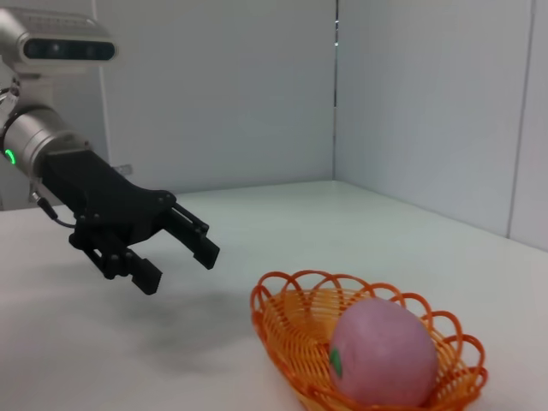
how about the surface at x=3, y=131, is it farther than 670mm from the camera no
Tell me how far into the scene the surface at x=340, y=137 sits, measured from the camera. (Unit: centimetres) I'd say 96.7cm.
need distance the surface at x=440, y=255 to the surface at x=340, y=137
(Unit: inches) Best guess: 17.3in.
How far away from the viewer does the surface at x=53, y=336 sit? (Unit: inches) Close to 15.5in.
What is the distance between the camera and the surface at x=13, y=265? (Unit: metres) The depth is 0.539m.
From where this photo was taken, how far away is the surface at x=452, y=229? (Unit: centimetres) 67.3cm.
